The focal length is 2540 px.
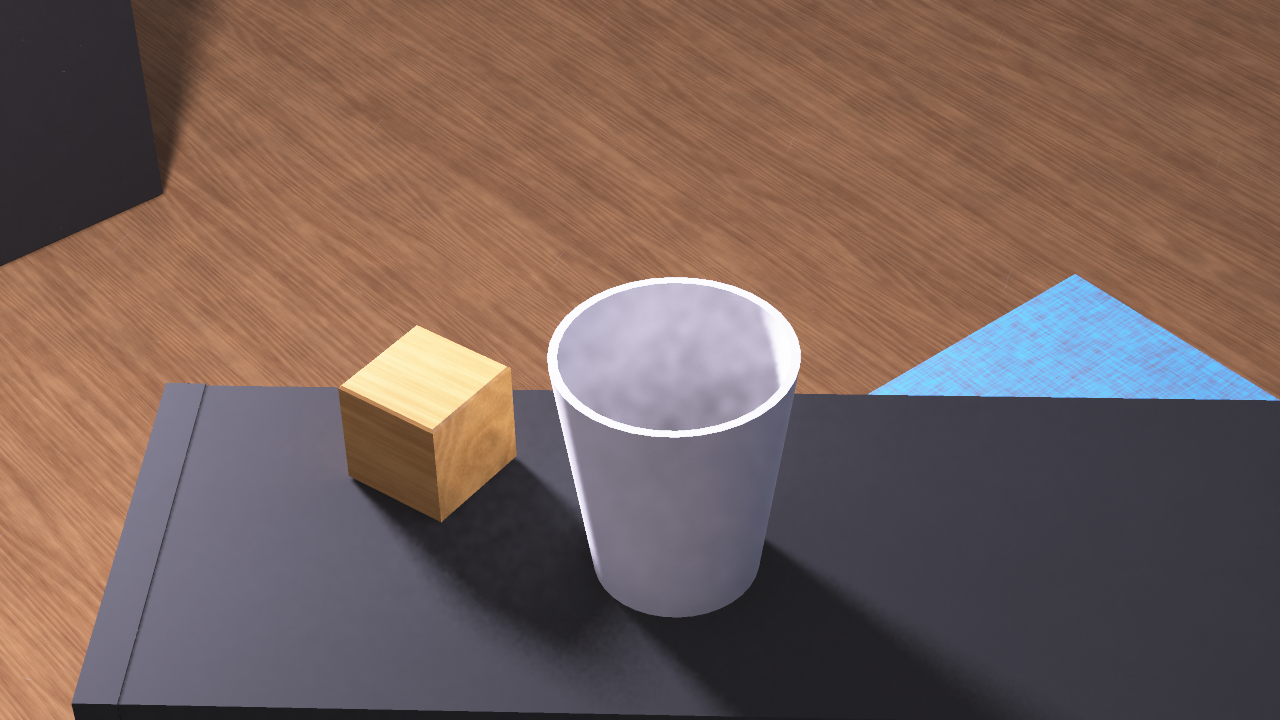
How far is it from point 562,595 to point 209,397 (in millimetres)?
165

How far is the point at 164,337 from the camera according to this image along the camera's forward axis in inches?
110.49

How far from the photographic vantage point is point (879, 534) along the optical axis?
0.85 meters

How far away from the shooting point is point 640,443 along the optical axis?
0.76m

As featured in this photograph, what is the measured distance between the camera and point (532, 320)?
281.7 cm

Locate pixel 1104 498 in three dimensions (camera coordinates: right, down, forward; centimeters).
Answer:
(15.7, 4.7, 85.8)

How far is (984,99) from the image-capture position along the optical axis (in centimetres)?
314.2

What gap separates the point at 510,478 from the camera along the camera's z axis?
872 millimetres

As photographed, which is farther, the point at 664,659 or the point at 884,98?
the point at 884,98

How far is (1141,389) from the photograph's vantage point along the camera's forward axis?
1.66 meters

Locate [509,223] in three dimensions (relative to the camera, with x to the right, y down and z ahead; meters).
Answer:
(-0.152, -0.159, 2.960)

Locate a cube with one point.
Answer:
(428, 422)

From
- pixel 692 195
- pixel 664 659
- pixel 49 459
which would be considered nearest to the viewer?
pixel 664 659

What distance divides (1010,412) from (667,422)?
0.436 feet

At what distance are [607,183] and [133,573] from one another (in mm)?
2202

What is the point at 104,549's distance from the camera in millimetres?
2544

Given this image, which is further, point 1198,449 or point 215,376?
point 215,376

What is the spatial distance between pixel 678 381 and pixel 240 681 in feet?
0.56
